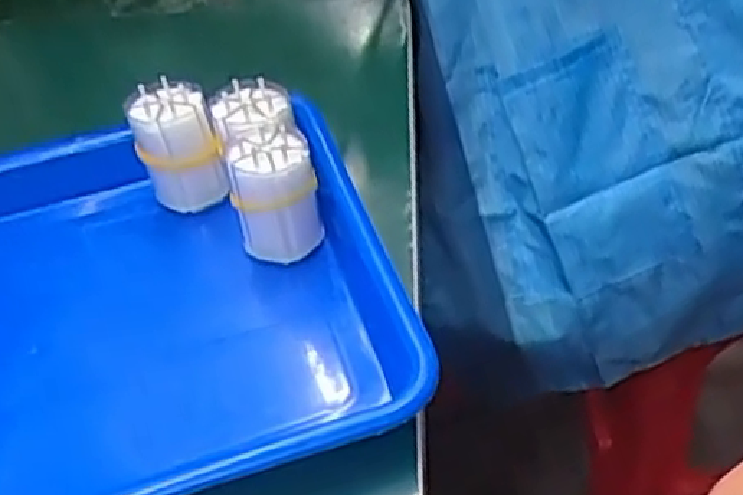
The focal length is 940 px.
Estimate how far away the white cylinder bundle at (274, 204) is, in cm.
45.4
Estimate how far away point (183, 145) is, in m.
0.46
